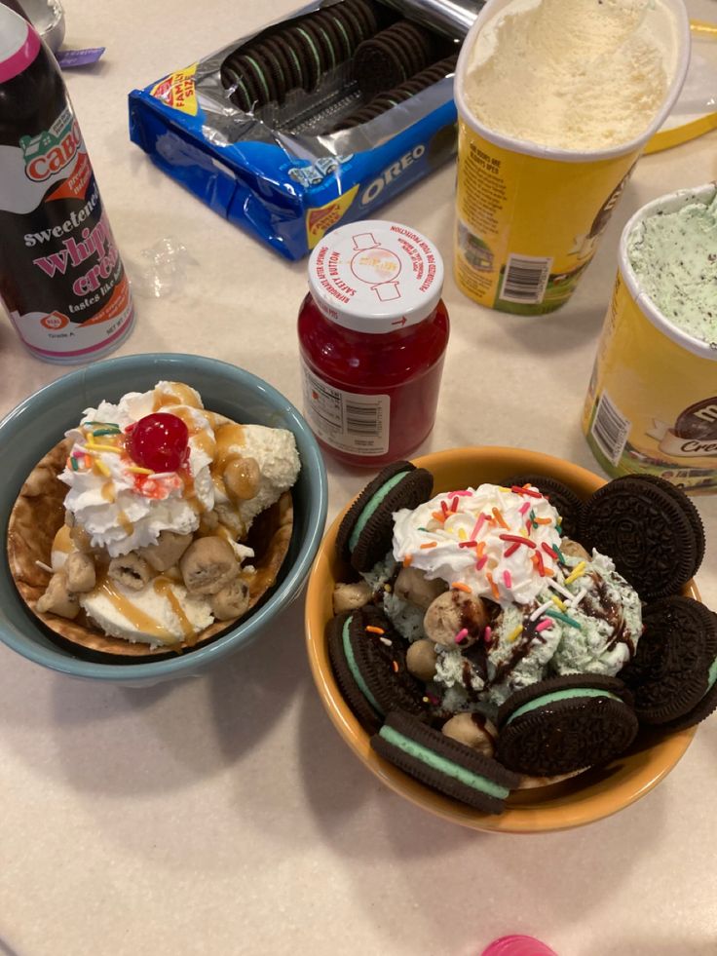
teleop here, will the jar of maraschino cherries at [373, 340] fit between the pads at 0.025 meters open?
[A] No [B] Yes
A

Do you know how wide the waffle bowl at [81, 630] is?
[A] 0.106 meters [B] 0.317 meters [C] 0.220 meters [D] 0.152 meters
A

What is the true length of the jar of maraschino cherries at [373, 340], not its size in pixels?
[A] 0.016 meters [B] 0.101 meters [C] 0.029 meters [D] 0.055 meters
B

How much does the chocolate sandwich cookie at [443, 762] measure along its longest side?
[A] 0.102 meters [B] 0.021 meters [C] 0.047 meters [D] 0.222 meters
C

